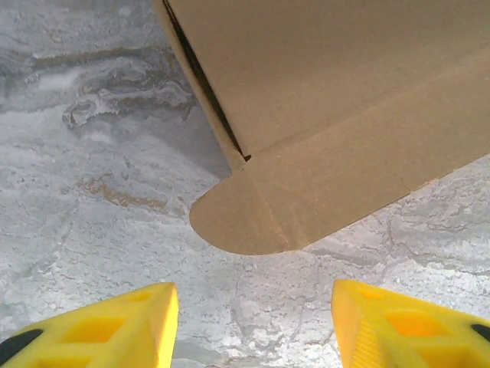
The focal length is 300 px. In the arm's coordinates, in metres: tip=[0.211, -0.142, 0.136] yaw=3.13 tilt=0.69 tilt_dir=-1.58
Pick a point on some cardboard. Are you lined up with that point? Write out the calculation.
Cardboard: pixel (344, 103)
Spot straight below the gripper: (254, 275)
Error right in the image: about 0.047 m
Error up in the image: about 0.089 m
Image right, in the arm's axes = (cos(yaw), sin(yaw)) = (cos(3.13), sin(3.13)) = (-1.000, 0.012)
Image up, in the arm's axes = (-sin(yaw), cos(yaw)) = (-0.012, -1.000)
Move = error right * image right + error up * image up = 0.047 * (-1.000, 0.012) + 0.089 * (-0.012, -1.000) = (-0.048, -0.088) m
Goal = tip + move = (0.211, -0.142) + (-0.048, -0.088) = (0.163, -0.230) m
Length of the move = sqrt((-0.048)^2 + (-0.088)^2) = 0.100 m
Lined up (within 0.02 m)? 0.100 >= 0.02, so no
